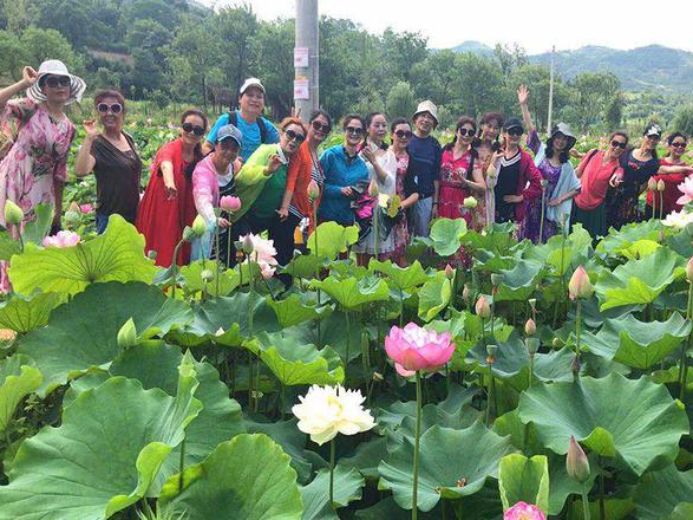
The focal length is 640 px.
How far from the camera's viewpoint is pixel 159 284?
1831mm

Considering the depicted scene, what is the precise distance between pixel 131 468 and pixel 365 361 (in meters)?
0.73

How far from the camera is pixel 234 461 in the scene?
3.28 ft

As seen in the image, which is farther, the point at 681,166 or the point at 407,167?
the point at 681,166

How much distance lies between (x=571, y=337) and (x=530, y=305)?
1.36ft

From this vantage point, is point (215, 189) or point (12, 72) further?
point (12, 72)

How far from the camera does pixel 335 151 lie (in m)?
3.82

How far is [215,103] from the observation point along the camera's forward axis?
112 feet

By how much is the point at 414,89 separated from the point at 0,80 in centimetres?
3081

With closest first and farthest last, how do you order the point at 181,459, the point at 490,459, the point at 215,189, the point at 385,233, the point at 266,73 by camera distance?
the point at 181,459, the point at 490,459, the point at 215,189, the point at 385,233, the point at 266,73

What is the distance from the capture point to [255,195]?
312cm

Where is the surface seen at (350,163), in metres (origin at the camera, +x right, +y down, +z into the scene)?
(0.02, -0.57, 3.81)

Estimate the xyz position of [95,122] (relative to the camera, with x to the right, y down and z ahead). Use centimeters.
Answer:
(-129, -71, 329)

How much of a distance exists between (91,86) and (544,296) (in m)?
34.4

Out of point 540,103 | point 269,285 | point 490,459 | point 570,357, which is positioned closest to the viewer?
point 490,459

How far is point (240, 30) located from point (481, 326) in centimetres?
4433

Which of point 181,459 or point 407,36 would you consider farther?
point 407,36

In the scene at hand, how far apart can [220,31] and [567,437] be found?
147 ft

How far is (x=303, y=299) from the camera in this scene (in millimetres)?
1874

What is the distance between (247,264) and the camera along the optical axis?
74.0 inches

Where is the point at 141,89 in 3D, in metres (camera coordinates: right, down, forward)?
(-12.30, -10.22, 38.48)

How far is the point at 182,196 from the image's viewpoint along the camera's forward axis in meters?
3.25

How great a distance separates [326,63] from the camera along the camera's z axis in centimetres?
4196
